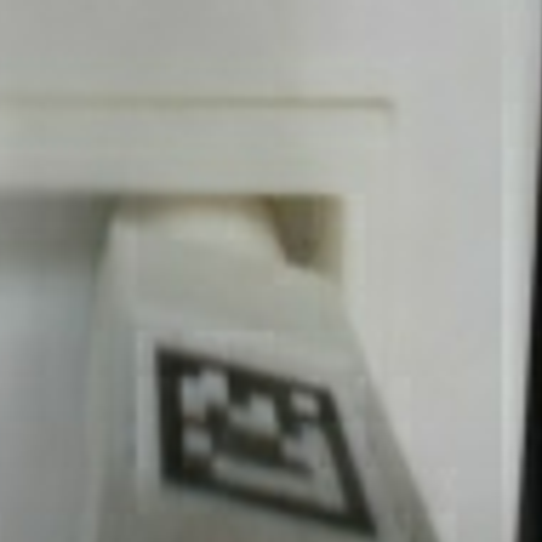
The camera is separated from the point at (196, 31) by 4.7 in.
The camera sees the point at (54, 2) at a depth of 4.5 in.
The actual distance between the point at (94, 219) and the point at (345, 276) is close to 1.8 in.
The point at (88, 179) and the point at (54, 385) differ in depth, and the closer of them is the point at (88, 179).
